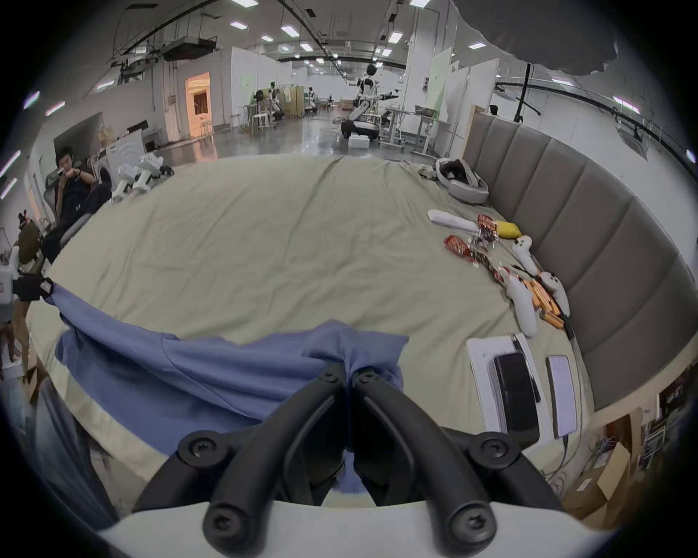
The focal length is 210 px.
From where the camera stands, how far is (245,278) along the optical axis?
1.034ft

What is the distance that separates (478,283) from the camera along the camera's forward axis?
1.186ft

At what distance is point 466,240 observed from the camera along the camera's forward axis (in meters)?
0.45

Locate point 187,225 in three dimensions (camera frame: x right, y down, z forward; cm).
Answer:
(-40.2, -13.6, 40.4)

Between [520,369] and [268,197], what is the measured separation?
2.197 feet

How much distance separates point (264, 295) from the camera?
29.7cm

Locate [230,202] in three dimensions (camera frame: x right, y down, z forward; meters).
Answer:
(-0.325, -0.213, 0.485)

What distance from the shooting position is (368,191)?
57.3 cm

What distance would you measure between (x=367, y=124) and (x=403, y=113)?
2.310 ft

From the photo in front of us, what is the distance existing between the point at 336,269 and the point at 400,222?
0.730 feet

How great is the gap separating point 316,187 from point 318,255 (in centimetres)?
30.4

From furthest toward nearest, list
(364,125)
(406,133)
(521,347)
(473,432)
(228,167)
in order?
(406,133) → (364,125) → (228,167) → (521,347) → (473,432)

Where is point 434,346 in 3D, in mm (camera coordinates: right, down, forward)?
(122, 95, 268)

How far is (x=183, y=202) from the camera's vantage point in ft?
1.59

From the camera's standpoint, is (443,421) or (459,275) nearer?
(443,421)

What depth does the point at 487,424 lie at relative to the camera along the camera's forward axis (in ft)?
0.62

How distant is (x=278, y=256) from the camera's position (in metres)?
0.36

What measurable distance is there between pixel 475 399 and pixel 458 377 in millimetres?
42

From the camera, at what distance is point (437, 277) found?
0.36m

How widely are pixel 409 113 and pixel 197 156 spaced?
4.08 metres

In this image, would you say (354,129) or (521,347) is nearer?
(521,347)

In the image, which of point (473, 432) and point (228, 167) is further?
point (228, 167)

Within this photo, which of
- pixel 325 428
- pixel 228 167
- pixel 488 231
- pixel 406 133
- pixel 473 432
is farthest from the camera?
pixel 406 133
